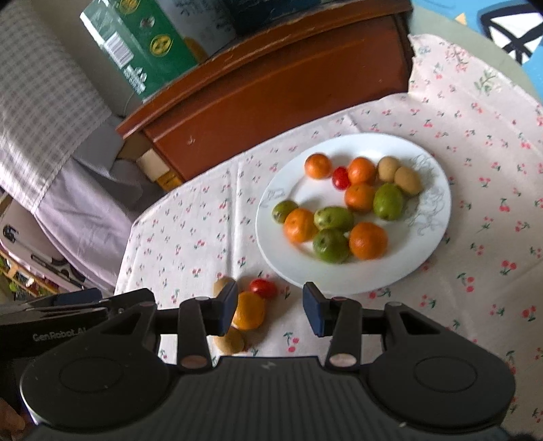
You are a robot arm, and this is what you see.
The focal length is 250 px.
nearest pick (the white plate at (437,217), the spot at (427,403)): the spot at (427,403)
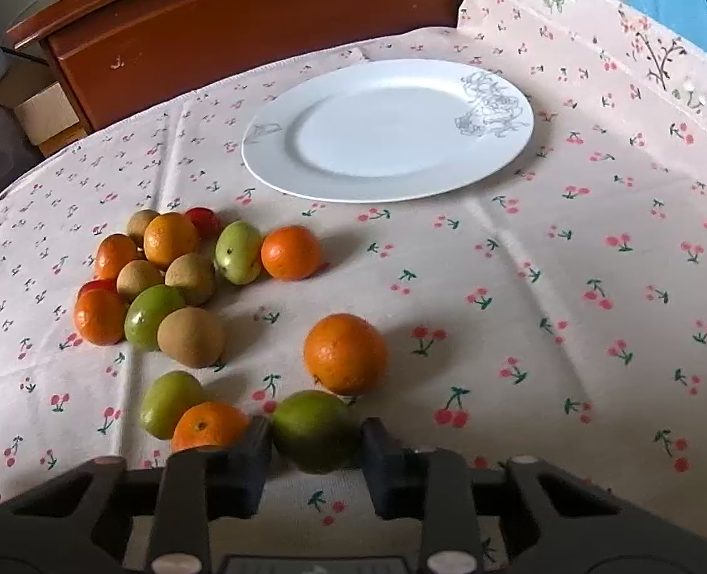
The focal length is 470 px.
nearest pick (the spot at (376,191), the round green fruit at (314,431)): the round green fruit at (314,431)
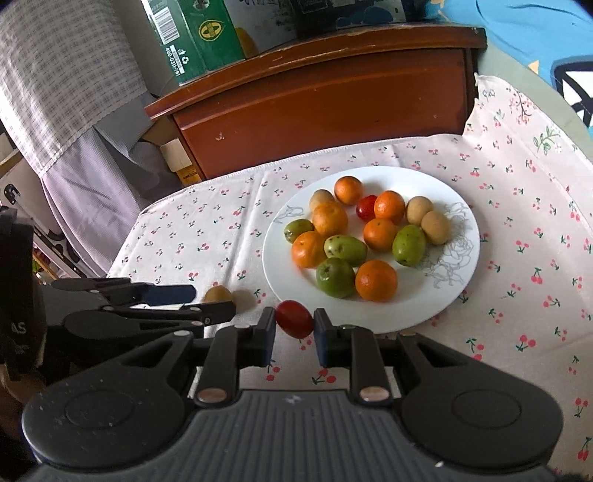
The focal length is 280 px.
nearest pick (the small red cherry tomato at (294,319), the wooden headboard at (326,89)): the small red cherry tomato
